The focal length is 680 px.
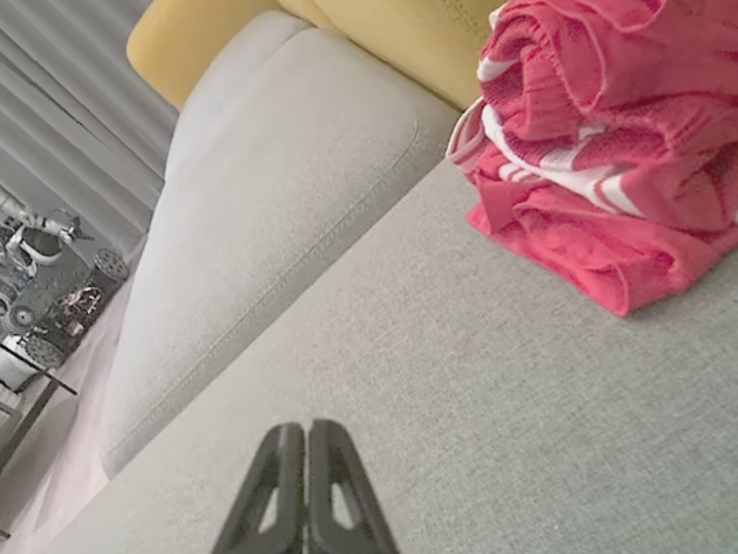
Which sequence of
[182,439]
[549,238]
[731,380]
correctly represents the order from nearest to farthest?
[731,380], [549,238], [182,439]

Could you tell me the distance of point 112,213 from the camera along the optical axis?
3824 millimetres

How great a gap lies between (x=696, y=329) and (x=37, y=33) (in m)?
3.891

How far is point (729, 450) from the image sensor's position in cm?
18.7

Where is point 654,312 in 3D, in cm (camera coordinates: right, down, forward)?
(9.4, 1.3, 23.5)

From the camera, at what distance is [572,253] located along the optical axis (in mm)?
273

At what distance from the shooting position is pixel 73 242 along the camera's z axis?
341.2 centimetres

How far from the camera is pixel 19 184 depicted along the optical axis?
366.8 cm

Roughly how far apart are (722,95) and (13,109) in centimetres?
395.3

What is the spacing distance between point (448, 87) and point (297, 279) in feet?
0.769

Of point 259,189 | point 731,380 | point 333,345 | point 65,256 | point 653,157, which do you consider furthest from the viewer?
point 65,256

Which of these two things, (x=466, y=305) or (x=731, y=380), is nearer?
(x=731, y=380)

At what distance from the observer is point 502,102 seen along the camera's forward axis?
311 millimetres

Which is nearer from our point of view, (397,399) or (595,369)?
(595,369)

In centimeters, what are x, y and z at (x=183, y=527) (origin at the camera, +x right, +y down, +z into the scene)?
(-10.4, 14.0, 35.8)

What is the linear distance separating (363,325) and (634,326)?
0.158 meters

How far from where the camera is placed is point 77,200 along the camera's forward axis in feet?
12.329

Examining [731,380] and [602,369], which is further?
[602,369]

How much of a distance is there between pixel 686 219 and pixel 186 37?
2866mm

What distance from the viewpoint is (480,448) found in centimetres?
24.4

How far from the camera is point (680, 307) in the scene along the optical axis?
0.229m

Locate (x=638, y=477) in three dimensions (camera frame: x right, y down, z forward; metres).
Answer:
(0.078, 0.058, 0.198)

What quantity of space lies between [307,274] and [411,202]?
230 millimetres
